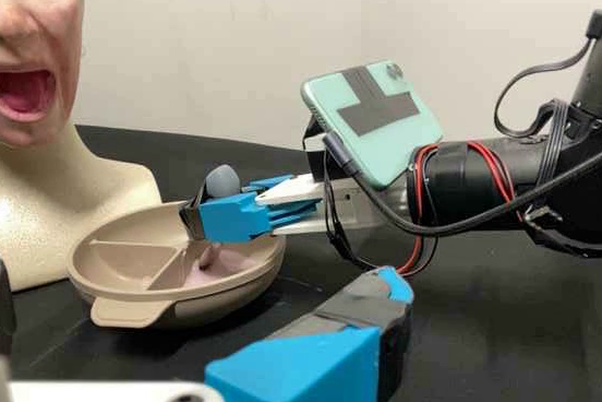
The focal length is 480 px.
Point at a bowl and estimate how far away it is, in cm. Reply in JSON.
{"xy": [98, 287], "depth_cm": 34.4}
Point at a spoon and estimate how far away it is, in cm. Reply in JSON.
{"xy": [219, 179], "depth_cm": 36.6}
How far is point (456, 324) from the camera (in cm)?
37.3
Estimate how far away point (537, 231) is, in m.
0.28
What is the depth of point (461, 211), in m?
0.29
